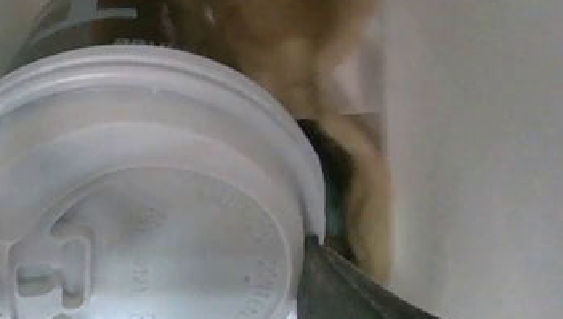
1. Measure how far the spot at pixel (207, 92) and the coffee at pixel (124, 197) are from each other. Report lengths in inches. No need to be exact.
1 inch.
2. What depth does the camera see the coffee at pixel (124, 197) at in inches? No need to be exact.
5 inches.
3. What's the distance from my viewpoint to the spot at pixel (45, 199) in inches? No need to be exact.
5 inches.
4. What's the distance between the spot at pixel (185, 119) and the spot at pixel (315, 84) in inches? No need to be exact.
5 inches.
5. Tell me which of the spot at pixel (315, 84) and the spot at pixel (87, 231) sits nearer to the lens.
The spot at pixel (87, 231).
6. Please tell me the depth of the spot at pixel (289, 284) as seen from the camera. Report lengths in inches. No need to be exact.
6 inches.
